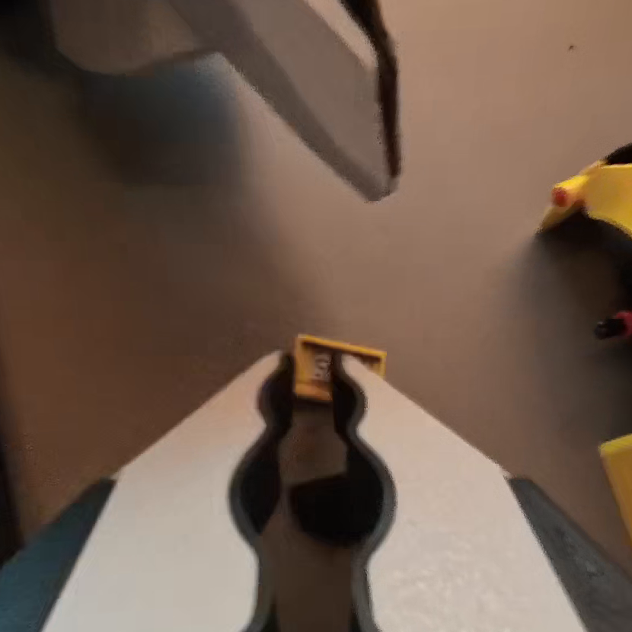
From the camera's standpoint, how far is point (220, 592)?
0.07 meters

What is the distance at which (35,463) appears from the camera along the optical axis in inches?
5.33

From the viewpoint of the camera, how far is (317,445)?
15.0cm

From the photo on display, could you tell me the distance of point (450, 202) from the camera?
0.621 feet

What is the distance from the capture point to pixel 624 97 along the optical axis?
22.1 cm

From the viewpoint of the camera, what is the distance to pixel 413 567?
2.96 inches
